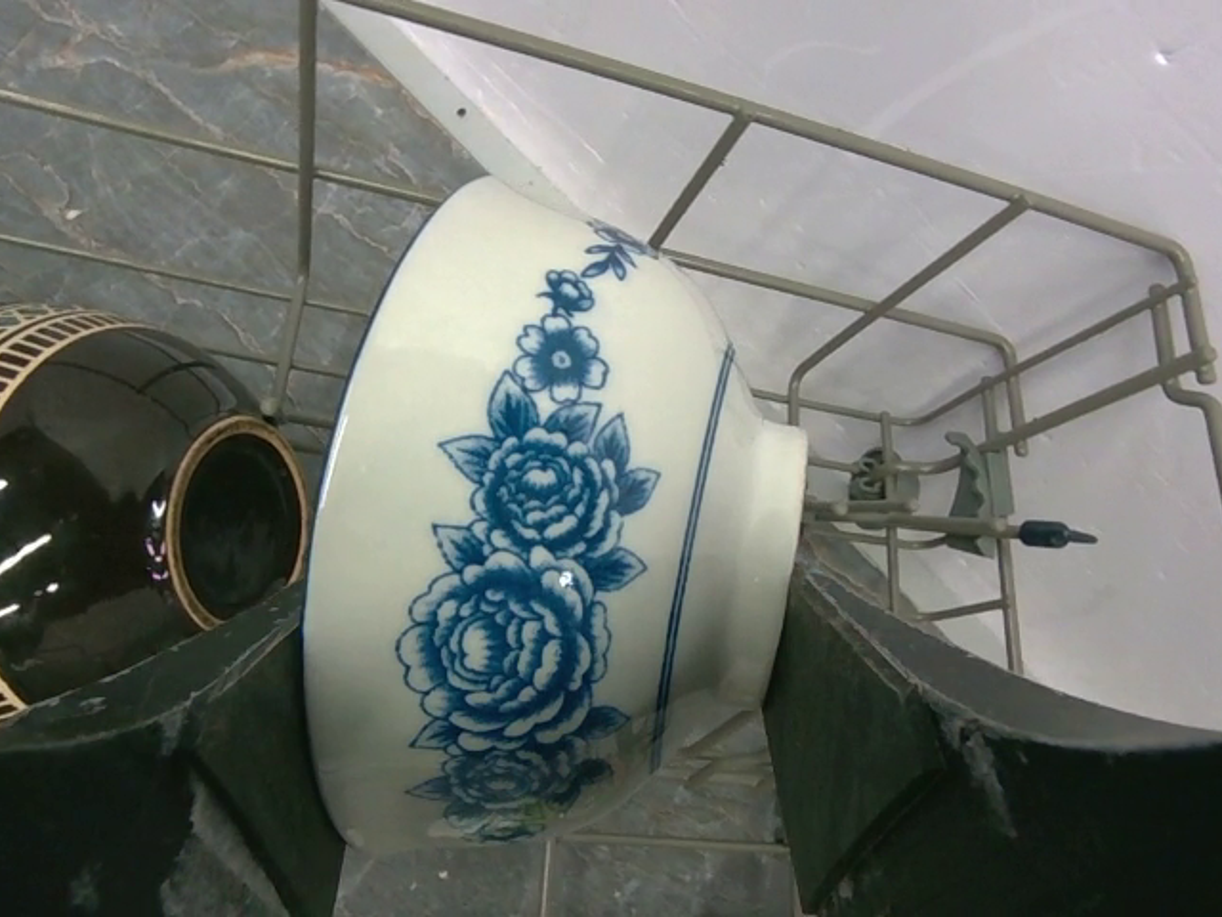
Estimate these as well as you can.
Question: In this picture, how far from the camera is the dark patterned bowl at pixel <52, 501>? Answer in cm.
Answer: ~16.3 cm

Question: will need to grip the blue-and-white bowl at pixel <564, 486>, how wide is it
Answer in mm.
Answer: ~64 mm

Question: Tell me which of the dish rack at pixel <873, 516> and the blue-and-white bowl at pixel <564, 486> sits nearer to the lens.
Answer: the blue-and-white bowl

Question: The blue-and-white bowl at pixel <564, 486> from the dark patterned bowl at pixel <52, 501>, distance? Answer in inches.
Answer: ~4.7 in

